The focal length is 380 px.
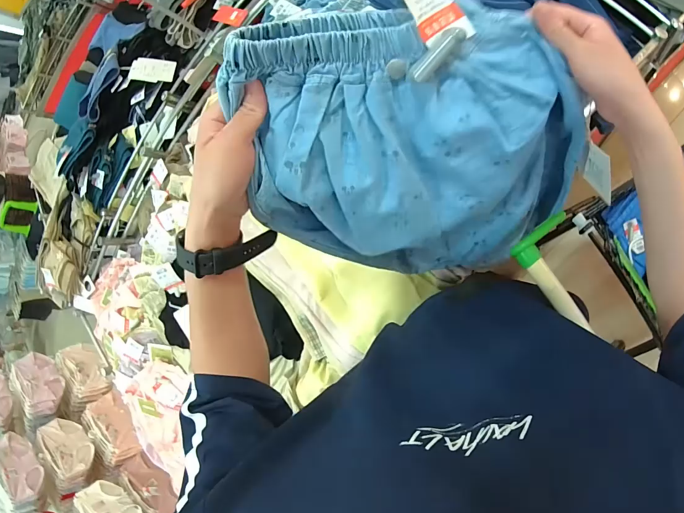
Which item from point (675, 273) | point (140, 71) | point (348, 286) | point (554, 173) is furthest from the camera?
point (140, 71)

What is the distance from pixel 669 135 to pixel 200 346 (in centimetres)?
45.6

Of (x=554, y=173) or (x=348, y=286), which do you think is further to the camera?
(x=348, y=286)

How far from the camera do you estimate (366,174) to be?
299mm

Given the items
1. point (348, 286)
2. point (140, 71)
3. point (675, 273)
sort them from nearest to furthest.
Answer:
point (675, 273) < point (348, 286) < point (140, 71)

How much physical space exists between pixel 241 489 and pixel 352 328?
388 millimetres

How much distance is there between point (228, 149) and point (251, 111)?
0.108 ft

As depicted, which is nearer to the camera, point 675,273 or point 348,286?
point 675,273

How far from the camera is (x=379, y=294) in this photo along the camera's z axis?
569 mm

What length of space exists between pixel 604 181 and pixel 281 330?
1.962 ft

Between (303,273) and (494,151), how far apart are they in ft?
1.513

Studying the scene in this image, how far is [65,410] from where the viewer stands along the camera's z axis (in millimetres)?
1859

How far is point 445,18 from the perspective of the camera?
244mm

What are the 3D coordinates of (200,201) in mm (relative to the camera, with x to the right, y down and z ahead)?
(-108, -44, 274)

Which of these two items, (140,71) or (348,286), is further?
(140,71)

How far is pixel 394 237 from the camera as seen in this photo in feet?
1.181

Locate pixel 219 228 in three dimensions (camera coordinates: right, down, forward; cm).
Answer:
(-10.0, -2.4, 29.8)

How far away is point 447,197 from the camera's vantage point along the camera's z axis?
34.4 cm

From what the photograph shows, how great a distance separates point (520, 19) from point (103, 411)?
7.732 ft

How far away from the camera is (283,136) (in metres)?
0.267

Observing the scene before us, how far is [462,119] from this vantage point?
27.5 centimetres

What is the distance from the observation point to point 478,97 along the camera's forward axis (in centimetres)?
26.9

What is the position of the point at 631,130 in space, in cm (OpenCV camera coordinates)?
(23.0, -11.6, 23.3)
